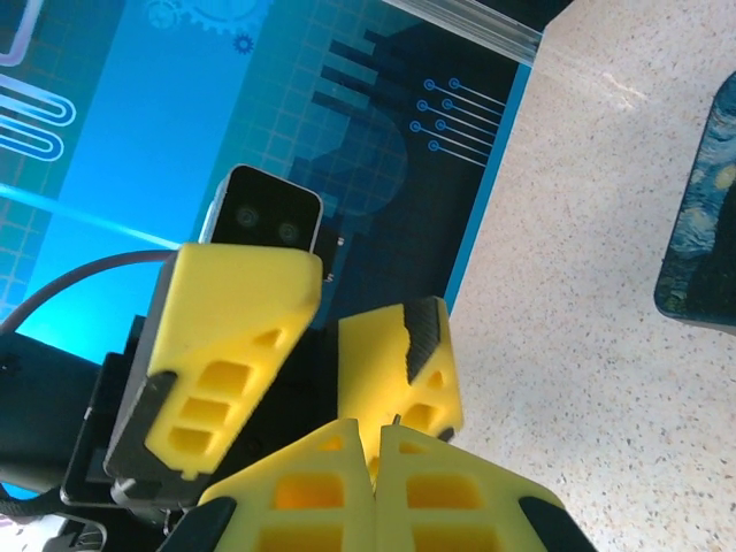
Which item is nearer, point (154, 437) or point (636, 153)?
point (154, 437)

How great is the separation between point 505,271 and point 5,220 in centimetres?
69.2

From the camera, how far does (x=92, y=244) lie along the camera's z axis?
655 mm

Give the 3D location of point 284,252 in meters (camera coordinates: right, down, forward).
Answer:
(-0.019, -0.006, 0.100)

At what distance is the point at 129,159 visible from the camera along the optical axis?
2.165 feet

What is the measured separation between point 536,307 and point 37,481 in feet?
1.363

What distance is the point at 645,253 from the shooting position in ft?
1.115

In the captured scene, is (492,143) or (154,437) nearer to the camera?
(154,437)

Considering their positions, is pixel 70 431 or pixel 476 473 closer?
pixel 476 473

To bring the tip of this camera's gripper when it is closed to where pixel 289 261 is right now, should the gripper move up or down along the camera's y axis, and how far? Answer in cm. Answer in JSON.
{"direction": "up", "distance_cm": 3.9}

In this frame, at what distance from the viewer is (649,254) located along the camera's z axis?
33.6 centimetres

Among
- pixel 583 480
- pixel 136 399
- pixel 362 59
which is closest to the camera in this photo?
pixel 136 399

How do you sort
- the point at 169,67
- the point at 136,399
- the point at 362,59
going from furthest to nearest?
the point at 362,59
the point at 169,67
the point at 136,399

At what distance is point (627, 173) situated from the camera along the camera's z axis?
0.391 metres

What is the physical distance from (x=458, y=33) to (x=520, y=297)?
486 millimetres

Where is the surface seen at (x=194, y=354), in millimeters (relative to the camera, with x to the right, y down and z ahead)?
(-36, 15, 92)

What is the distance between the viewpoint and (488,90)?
29.72 inches

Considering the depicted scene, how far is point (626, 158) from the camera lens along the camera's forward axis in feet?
1.302

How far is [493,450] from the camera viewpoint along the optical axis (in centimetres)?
44.7

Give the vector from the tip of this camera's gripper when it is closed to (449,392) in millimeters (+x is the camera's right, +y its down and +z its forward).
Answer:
(20, -5, 27)

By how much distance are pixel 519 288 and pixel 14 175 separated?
2.301ft

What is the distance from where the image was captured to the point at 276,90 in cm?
69.4

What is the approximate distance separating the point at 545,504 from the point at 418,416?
6.6cm

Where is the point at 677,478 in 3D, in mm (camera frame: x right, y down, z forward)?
(179, 115, 259)

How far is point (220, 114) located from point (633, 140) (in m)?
0.557

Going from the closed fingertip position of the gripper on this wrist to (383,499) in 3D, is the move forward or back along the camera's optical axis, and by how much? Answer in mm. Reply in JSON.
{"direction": "back", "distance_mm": 30}

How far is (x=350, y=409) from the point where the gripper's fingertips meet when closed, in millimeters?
48
